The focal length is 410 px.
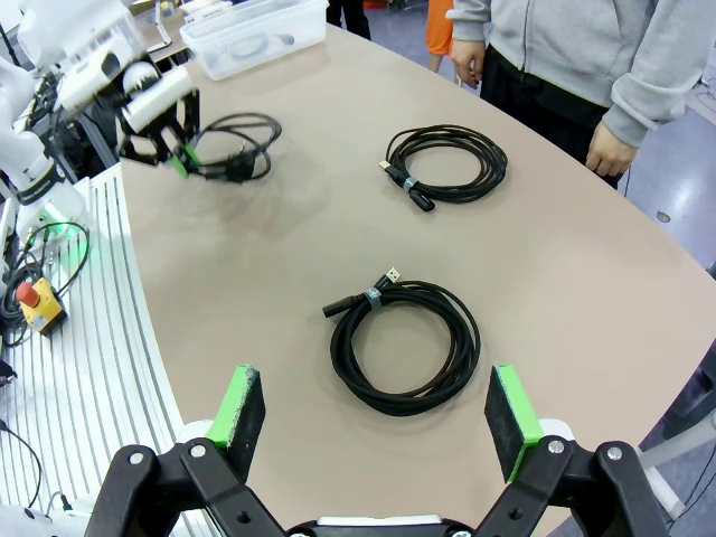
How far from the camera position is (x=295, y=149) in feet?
1.907

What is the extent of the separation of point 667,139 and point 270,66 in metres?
2.425

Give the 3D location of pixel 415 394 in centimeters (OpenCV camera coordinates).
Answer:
(4.7, 9.8, 33.7)

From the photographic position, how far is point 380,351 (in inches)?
14.87

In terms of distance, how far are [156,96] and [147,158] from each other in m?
0.140

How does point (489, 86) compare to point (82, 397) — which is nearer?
point (82, 397)

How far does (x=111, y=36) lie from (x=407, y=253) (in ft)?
1.364

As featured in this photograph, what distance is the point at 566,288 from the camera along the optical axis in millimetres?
393

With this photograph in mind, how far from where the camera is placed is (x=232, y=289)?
44.1 cm

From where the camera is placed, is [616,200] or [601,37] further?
[601,37]

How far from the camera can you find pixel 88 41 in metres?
0.302

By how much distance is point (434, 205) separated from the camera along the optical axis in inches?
18.48

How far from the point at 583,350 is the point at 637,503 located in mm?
321

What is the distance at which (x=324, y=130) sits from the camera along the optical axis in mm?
603

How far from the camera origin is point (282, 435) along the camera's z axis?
1.109ft

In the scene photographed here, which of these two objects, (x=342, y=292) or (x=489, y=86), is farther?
(x=489, y=86)

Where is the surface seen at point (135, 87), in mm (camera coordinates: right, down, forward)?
(-230, -197, 332)

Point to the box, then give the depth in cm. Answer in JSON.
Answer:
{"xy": [252, 27], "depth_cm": 70.2}
